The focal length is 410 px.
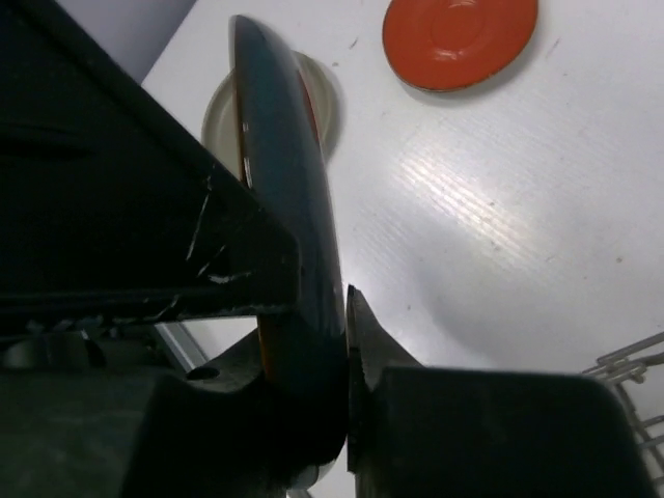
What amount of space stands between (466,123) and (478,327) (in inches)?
6.11

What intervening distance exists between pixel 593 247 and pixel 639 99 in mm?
105

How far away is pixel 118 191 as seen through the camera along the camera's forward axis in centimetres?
5.5

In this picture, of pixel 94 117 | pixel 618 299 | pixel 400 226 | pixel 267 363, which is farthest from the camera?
pixel 400 226

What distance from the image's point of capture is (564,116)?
289mm

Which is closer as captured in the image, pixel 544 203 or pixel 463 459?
pixel 463 459

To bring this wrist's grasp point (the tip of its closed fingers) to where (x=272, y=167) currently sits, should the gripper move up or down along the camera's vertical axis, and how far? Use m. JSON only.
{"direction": "up", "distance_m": 0.033}

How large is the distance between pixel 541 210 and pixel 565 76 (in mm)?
100

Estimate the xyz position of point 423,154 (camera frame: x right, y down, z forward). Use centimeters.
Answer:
(6.7, -7.5, 32.7)

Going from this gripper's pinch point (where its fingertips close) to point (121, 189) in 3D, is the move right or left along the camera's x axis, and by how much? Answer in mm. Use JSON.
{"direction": "left", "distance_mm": 24}

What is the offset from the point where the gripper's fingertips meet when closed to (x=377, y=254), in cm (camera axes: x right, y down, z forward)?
(3.5, -1.2, 18.0)

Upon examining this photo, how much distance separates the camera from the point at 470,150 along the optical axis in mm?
312

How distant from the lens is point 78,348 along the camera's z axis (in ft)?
1.017

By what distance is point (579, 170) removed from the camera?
279 millimetres

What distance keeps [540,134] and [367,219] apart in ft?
0.467

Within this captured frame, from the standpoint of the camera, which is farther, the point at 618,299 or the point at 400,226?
the point at 400,226

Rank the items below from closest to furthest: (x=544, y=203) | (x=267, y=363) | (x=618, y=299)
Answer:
(x=267, y=363) → (x=618, y=299) → (x=544, y=203)

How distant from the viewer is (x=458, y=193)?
31.1 centimetres

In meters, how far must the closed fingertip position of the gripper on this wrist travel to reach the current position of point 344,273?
0.189

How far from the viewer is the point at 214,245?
61 mm

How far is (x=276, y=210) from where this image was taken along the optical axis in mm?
76

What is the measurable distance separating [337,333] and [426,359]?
9.42 inches

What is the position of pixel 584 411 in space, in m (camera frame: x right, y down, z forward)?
(0.020, 0.013, 0.033)

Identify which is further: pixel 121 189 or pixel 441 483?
pixel 121 189

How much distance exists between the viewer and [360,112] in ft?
1.168

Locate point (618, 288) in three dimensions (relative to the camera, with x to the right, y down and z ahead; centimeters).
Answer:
(17.9, 2.7, 26.0)

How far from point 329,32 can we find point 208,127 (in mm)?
150
